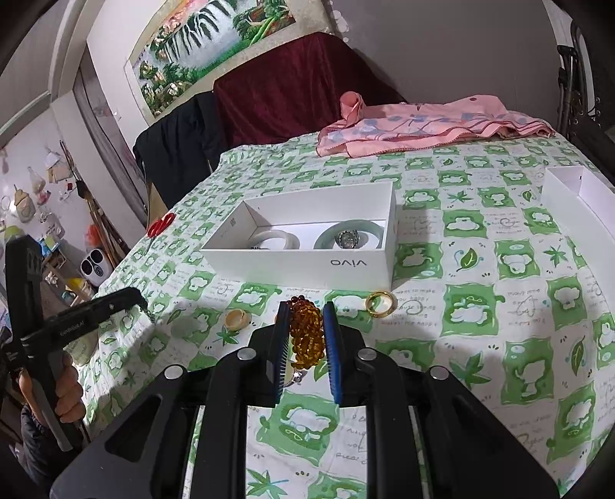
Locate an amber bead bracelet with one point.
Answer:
(306, 334)

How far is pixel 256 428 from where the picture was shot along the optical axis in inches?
4.80

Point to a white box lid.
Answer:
(577, 200)

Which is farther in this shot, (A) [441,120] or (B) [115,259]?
(B) [115,259]

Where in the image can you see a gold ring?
(379, 303)

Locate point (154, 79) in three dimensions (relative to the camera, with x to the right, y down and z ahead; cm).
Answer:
(-80.6, -91.9, 80.9)

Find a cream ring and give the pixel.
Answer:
(237,319)

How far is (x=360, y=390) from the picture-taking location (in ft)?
0.21

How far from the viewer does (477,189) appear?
0.22 m

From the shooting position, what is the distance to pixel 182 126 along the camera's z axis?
0.80m

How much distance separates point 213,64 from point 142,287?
3.003ft

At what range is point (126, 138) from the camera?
1.23m

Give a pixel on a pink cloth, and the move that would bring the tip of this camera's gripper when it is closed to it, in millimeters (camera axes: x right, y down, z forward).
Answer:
(423, 127), offset (222, -273, 233)

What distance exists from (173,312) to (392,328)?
23.4 centimetres

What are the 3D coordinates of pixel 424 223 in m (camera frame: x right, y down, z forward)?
(0.119, -0.028, 0.213)

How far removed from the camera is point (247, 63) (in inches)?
20.14

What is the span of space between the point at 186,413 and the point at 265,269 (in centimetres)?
16.1

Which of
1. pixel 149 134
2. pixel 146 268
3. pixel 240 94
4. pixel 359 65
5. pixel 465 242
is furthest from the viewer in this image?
pixel 149 134

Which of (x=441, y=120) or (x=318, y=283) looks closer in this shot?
(x=318, y=283)

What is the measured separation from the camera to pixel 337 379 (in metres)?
0.07

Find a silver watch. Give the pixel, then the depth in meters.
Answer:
(347, 239), 0.229 meters

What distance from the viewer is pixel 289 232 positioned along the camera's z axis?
281 mm

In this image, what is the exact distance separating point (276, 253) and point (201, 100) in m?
0.95
